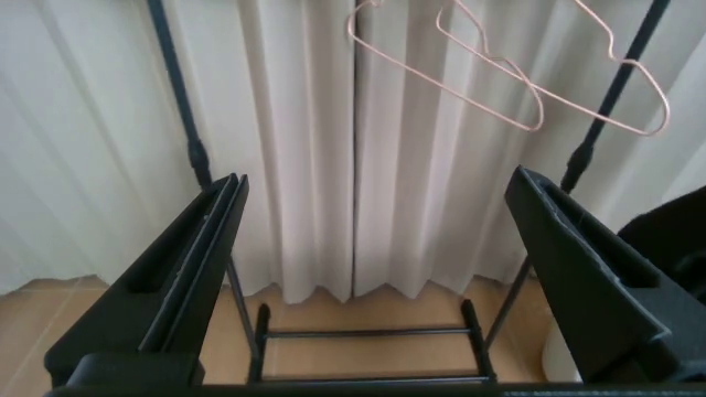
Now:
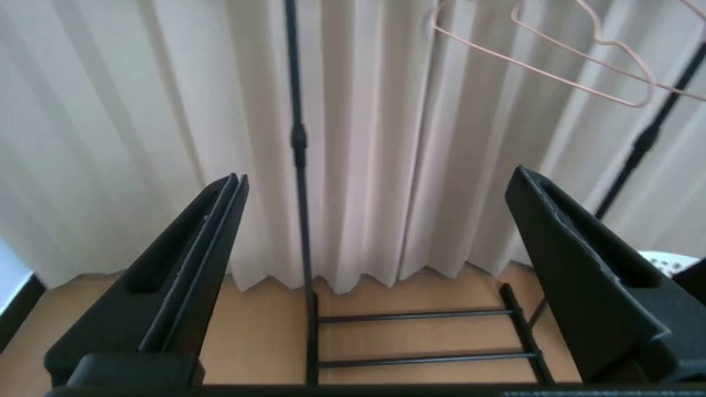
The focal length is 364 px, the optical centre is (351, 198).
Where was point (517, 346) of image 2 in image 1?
[473, 368]
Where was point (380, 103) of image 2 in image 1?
[314, 113]
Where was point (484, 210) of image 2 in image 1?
[441, 224]
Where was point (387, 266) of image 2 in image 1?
[339, 280]
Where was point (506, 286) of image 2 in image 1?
[467, 302]
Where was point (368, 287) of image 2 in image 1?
[322, 302]
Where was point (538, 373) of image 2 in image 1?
out of view
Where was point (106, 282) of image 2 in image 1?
[61, 289]
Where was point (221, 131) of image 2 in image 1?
[149, 142]
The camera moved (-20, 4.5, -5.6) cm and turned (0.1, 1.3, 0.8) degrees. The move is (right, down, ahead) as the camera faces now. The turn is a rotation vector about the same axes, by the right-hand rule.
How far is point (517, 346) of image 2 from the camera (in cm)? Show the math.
In image 1: (473, 368)
Lens distortion: small
With the camera's turn undone = (473, 368) rotated by (-0.1, -1.3, -0.8) degrees = (466, 366)
Shift in x = 466 - 517 = -51 px
Pixels from centre = 466 - 351 = 115 px
Depth = (focal length · move right - pixels from centre · move ahead) / shift = (364 · (-20) - 115 · (-5.6)) / (-51) = (-7280 - (-644)) / (-51) = -6636 / (-51) = 130.1 cm
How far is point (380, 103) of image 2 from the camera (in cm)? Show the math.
In image 1: (314, 113)
Lens distortion: small
With the camera's turn undone = (314, 113) rotated by (-0.1, -1.3, -0.8) degrees = (304, 114)
Shift in x = 304 - 380 = -76 px
Pixels from centre = 304 - 351 = -47 px
Depth = (focal length · move right - pixels from centre · move ahead) / shift = (364 · (-20) - (-47) · (-5.6)) / (-76) = (-7280 - 263.2) / (-76) = -7543.2 / (-76) = 99.3 cm
